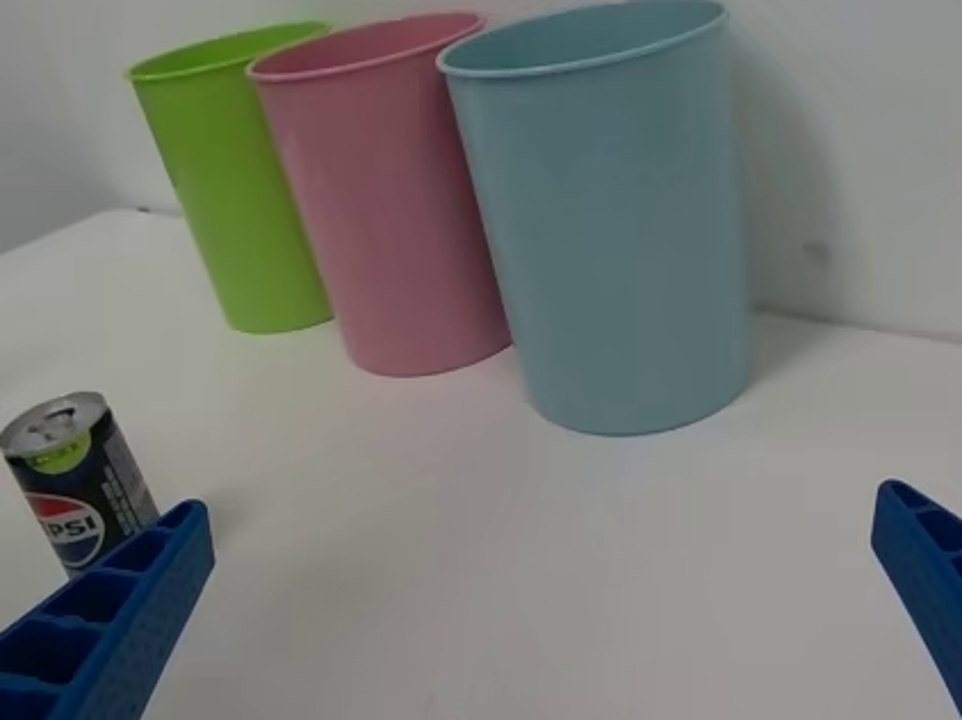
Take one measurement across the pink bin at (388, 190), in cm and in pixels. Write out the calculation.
Real size ≈ 26.7 cm
Edge pixels: (361, 25), (447, 370)
Size in pixels = √((447 − 361)² + (370 − 25)²) = 356 px
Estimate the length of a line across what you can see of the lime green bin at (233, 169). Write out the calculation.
Real size ≈ 25.2 cm
Edge pixels: (227, 34), (232, 325)
Size in pixels = √((232 − 227)² + (325 − 34)²) = 291 px
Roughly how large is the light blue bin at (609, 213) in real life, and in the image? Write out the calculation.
Real size ≈ 26.7 cm
Edge pixels: (578, 9), (629, 437)
Size in pixels = √((629 − 578)² + (437 − 9)²) = 431 px
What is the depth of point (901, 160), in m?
0.525
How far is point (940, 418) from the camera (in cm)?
48.7
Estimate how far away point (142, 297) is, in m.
0.869
